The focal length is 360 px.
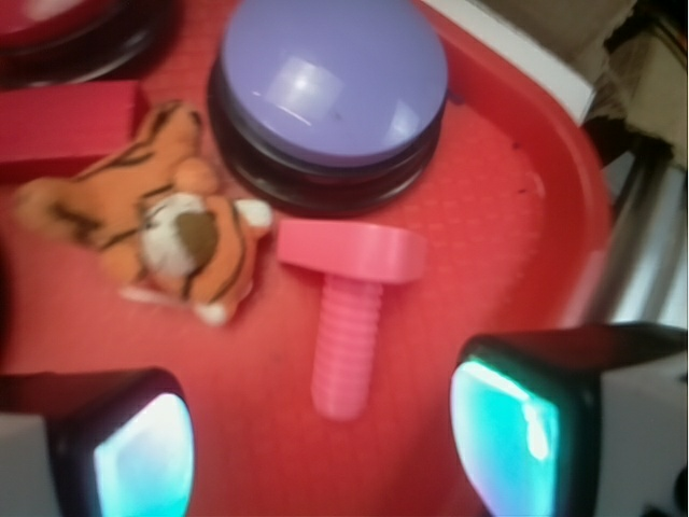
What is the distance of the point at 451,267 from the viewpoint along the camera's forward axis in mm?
134

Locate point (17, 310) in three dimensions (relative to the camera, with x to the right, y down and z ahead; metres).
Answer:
(-0.104, 0.016, 0.111)

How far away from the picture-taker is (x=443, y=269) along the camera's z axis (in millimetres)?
133

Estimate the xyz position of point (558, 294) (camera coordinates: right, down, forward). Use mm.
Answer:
(84, 11, 125)

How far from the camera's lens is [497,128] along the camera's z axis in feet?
0.483

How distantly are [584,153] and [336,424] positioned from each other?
5.56 inches

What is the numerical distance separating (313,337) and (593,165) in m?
0.129

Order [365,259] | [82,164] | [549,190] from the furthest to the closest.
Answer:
[549,190] > [82,164] > [365,259]

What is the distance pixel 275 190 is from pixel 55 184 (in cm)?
6.2

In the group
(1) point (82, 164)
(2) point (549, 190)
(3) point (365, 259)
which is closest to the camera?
(3) point (365, 259)

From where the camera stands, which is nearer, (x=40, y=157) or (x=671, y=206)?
(x=40, y=157)

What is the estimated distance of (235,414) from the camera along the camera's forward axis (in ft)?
0.376

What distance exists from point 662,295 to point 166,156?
7.17 inches

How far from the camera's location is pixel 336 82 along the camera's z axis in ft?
0.338

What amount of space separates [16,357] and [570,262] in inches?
7.75

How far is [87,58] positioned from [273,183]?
0.081m

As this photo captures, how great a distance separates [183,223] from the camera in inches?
3.60

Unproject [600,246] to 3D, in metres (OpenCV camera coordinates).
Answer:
(0.103, -0.007, 0.127)

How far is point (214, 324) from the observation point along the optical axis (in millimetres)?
119

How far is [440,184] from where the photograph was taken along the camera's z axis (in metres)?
0.140

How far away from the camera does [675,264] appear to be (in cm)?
13.0

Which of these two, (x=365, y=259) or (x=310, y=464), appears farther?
(x=310, y=464)
